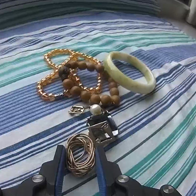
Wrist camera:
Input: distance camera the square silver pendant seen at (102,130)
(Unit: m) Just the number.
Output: 0.137
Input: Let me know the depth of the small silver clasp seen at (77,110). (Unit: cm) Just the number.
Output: 15.4
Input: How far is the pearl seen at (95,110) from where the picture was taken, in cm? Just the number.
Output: 15.0
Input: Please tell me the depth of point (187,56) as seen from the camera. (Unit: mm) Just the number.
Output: 329
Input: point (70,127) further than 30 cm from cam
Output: no
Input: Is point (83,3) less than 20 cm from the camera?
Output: no
